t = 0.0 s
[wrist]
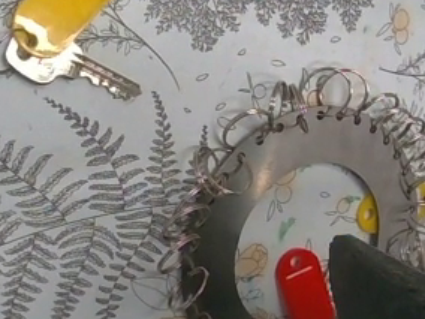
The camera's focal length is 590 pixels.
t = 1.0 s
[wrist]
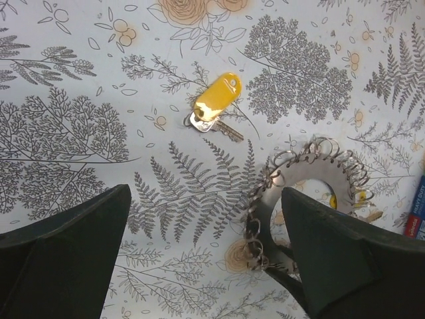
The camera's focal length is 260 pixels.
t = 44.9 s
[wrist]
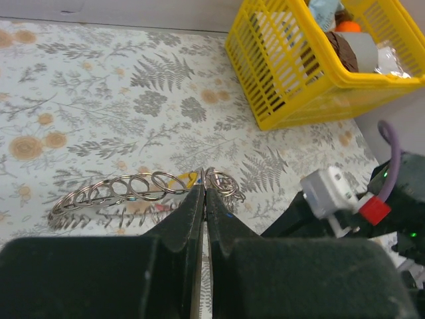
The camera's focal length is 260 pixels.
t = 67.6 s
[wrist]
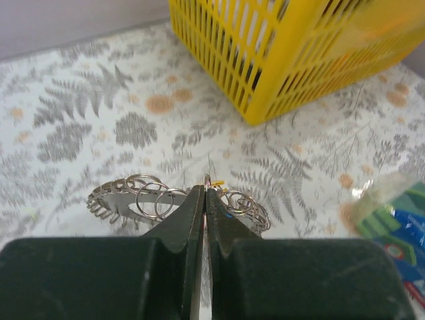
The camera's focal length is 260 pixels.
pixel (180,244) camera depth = 7 centimetres
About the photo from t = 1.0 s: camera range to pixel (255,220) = 26 centimetres
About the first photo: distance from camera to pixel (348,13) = 27 centimetres
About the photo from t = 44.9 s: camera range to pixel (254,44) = 56 centimetres
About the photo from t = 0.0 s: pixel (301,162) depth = 28 centimetres
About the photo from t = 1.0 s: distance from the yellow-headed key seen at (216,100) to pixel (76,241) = 16 centimetres
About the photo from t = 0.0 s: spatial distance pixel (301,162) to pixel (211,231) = 5 centimetres
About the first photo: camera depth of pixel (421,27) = 30 centimetres
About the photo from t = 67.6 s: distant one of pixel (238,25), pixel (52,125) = pixel (52,125)
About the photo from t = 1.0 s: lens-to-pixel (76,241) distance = 9 centimetres
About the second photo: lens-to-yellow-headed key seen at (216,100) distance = 21 centimetres
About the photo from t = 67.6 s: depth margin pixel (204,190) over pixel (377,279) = 11 centimetres
